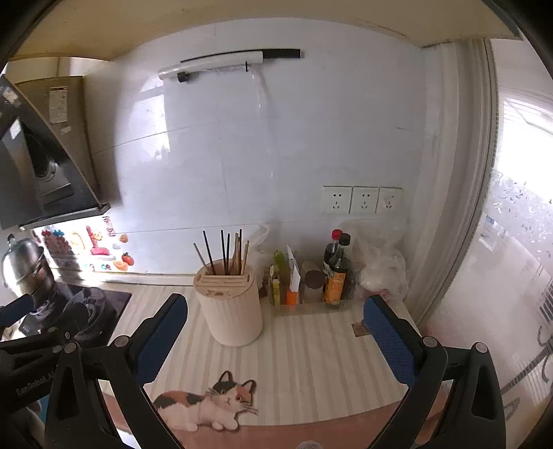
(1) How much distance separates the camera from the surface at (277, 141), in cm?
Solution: 45.7
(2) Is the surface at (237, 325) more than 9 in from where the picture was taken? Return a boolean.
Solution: true
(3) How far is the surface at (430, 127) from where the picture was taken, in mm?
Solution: 423
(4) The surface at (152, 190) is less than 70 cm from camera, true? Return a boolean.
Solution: true
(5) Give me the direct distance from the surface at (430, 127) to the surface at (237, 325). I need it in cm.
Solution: 73.0
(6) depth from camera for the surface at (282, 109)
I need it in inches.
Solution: 16.3
